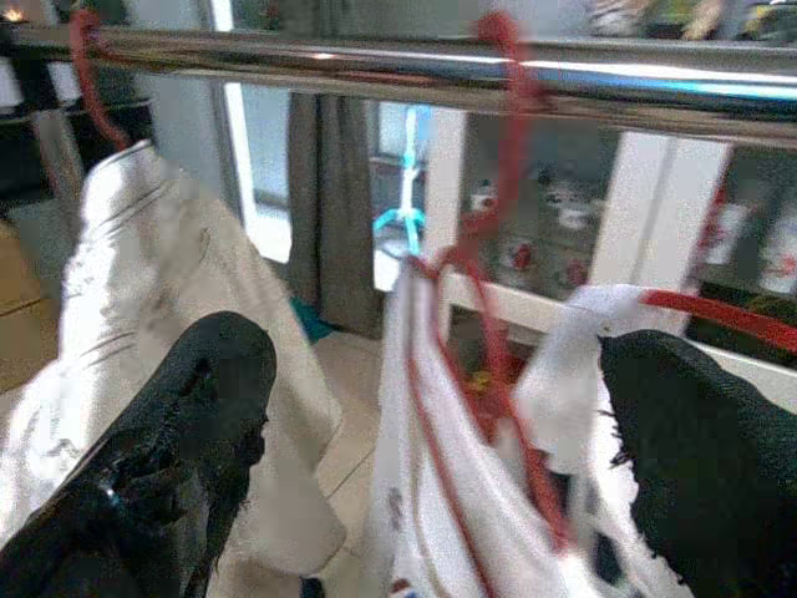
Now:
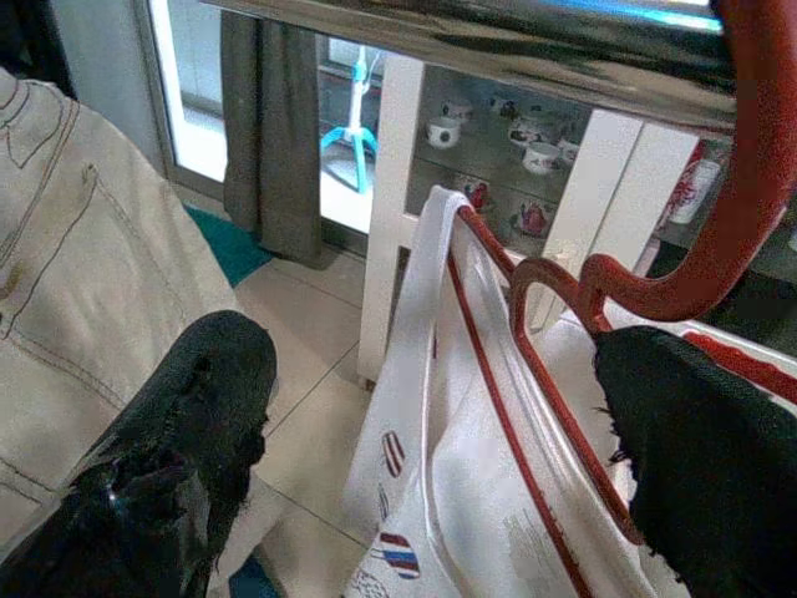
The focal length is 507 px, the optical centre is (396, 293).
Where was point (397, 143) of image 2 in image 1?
[443, 217]
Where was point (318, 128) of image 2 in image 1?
[370, 211]
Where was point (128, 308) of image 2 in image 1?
hidden
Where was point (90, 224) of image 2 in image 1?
[204, 269]
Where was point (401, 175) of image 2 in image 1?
[448, 240]
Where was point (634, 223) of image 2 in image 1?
[668, 267]
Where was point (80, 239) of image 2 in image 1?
[198, 279]
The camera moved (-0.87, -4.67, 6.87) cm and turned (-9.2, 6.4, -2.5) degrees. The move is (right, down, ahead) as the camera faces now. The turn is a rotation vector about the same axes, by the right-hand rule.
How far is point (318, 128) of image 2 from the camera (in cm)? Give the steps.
Same point in image 1: (370, 211)
Lens distortion: small
Without the rotation = (370, 211) rotated by (9.2, -6.4, 2.5) degrees = (316, 120)
Parallax in y = 120 - 128 = -8 px, too small to triangulate
Depth ≈ 124.5 cm
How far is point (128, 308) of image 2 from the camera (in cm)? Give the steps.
Same point in image 1: hidden, so can't triangulate
Depth ≈ 32.3 cm
